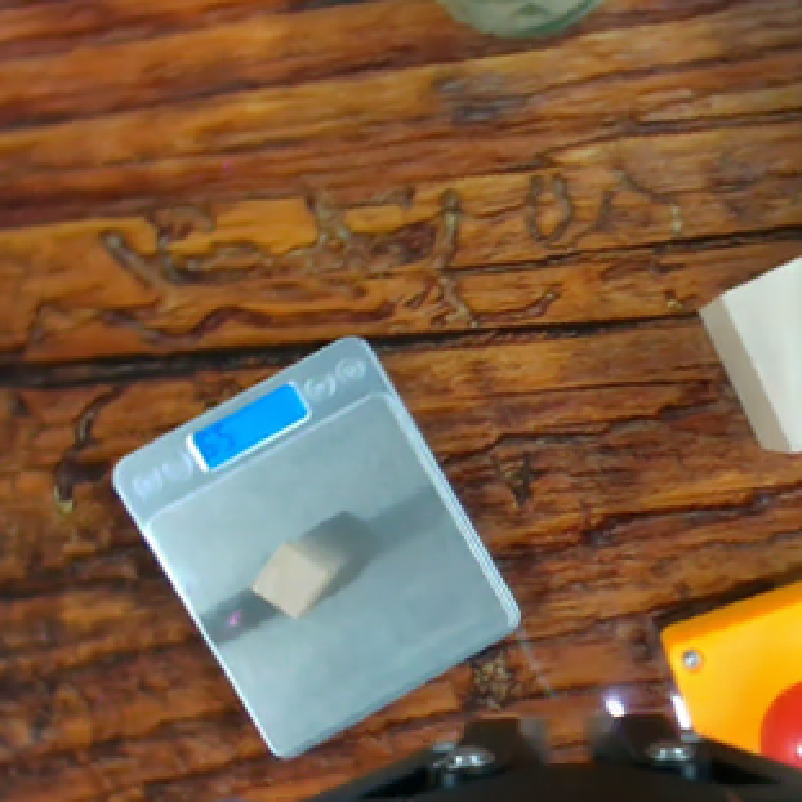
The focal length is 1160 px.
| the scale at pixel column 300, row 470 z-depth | 42.1 cm |
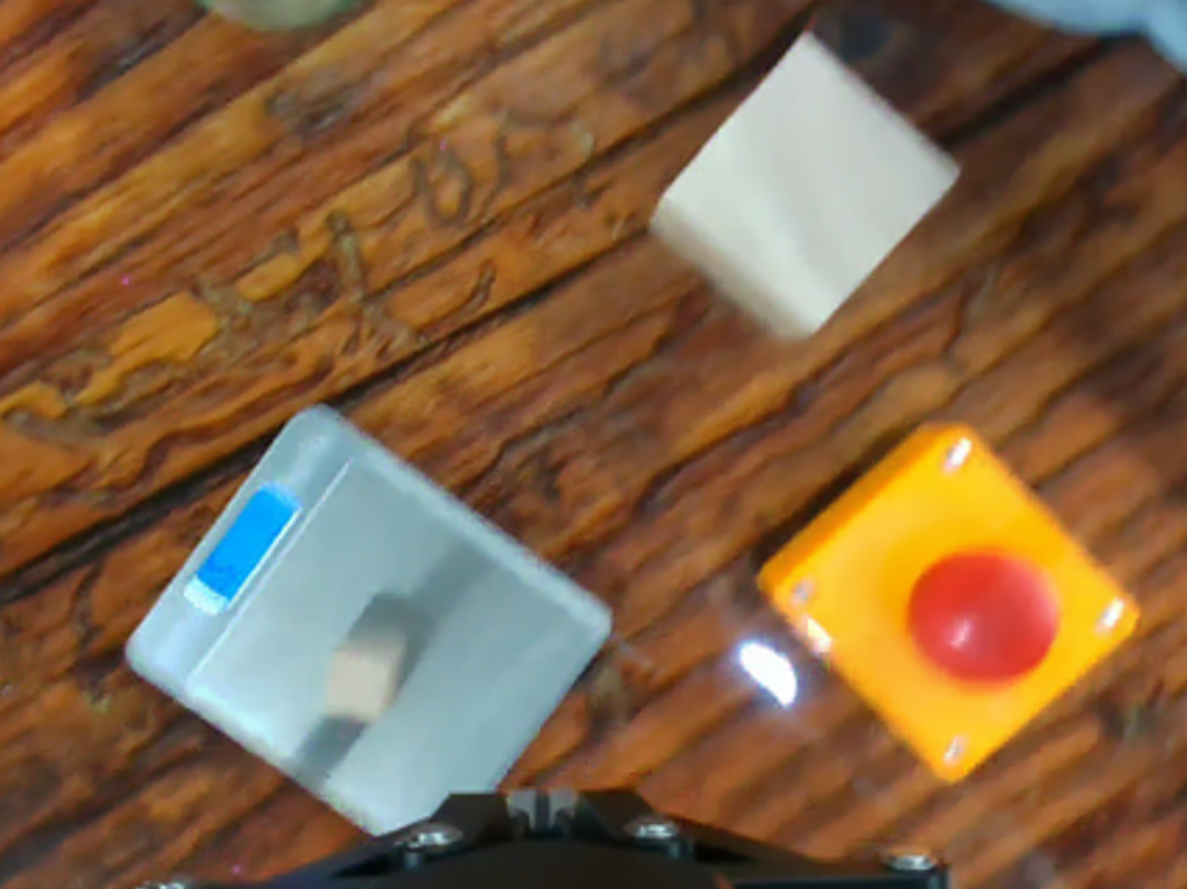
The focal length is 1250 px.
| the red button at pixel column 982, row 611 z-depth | 33.6 cm |
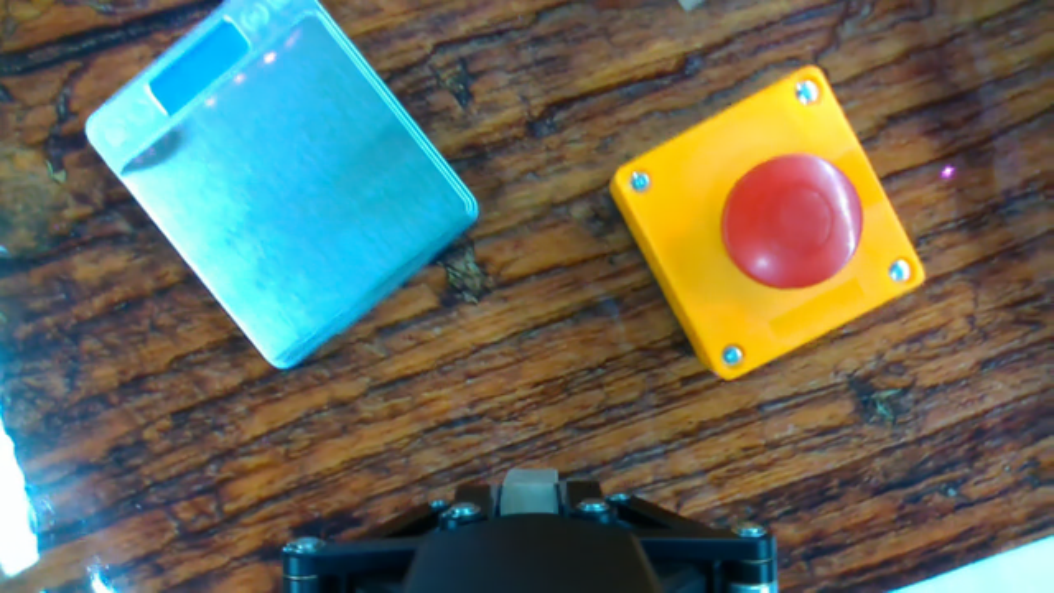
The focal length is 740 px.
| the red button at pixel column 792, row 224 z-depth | 20.7 cm |
